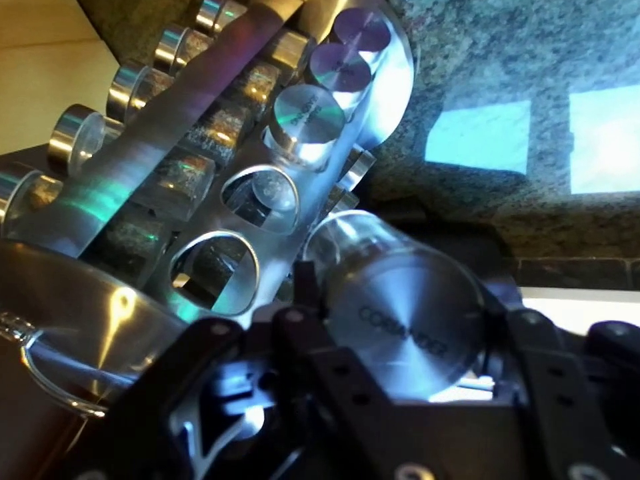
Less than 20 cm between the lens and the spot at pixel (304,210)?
No
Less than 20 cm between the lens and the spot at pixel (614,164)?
No
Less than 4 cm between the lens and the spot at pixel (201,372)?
No
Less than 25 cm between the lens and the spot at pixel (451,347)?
Yes
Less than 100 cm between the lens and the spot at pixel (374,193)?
Yes
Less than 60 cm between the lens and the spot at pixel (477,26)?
Yes
